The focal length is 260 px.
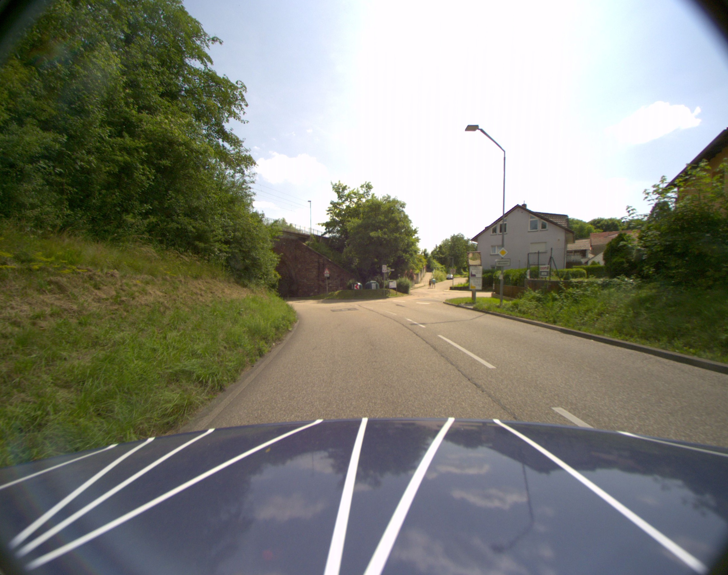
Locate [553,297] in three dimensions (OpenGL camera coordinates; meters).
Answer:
(7.32, -0.27, -9.96)

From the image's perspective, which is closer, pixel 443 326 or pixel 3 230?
pixel 3 230

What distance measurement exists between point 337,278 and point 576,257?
35.9 m

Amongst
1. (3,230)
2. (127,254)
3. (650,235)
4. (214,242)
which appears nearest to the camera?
(3,230)

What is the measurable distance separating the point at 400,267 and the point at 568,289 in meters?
29.5

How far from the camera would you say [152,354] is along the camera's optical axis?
376cm

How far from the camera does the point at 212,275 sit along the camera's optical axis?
31.0ft

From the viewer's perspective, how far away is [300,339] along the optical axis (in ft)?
27.3

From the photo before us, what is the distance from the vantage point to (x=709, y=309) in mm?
5537

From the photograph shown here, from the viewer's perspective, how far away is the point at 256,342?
629 centimetres

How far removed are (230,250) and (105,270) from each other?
6.52 m

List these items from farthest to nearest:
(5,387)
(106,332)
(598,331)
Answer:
1. (598,331)
2. (106,332)
3. (5,387)

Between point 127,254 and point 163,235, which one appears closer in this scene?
point 127,254

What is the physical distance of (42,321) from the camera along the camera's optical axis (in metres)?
3.25

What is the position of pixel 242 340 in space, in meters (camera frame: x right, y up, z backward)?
(-2.81, -1.15, -5.83)

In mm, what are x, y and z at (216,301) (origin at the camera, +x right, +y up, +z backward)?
(-4450, -341, -7627)

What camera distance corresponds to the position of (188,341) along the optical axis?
471 cm

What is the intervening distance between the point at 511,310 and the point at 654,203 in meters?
5.66

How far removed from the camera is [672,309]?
20.4 ft

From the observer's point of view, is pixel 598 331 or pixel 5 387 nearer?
pixel 5 387

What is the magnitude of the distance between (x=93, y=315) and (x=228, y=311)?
3280 mm

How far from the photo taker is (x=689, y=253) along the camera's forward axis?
20.6 ft

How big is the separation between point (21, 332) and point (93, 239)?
3.73 m
